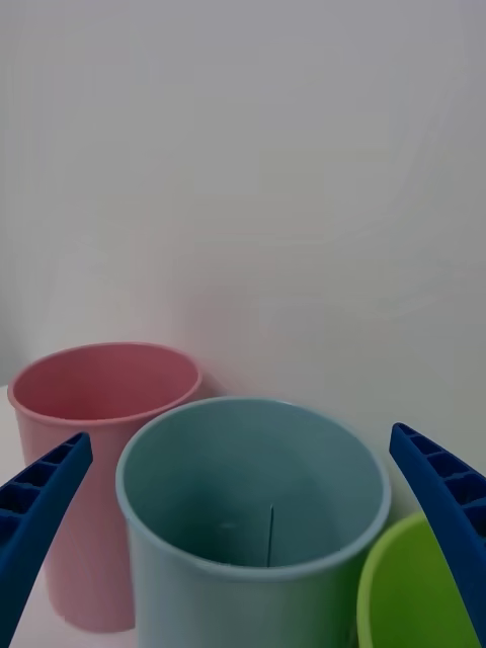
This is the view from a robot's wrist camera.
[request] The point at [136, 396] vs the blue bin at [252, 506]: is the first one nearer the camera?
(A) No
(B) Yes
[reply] A
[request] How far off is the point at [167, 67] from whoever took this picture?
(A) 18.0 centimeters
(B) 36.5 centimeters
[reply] B
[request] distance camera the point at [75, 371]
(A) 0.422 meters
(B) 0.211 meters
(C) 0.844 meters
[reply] A
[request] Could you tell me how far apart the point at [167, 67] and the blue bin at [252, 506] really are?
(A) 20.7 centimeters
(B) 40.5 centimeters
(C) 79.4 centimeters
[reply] B
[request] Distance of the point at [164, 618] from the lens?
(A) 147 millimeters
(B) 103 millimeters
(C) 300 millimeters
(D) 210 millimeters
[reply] D
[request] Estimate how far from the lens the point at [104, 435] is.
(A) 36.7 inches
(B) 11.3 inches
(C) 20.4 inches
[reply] B
